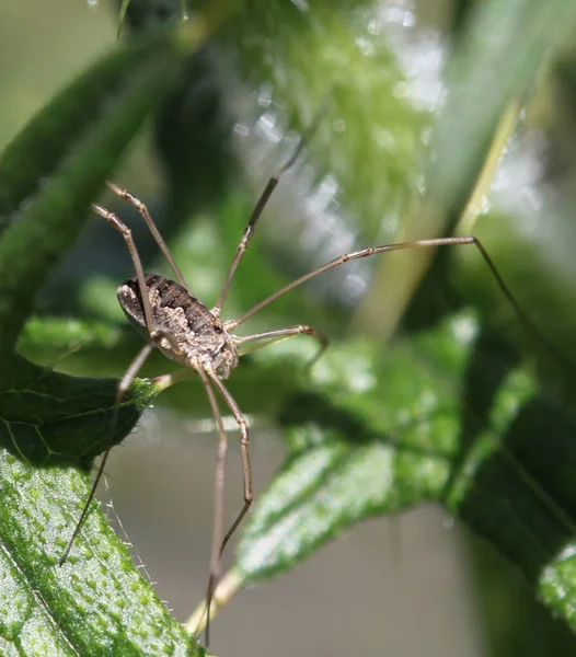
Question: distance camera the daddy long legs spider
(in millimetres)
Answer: 76 mm

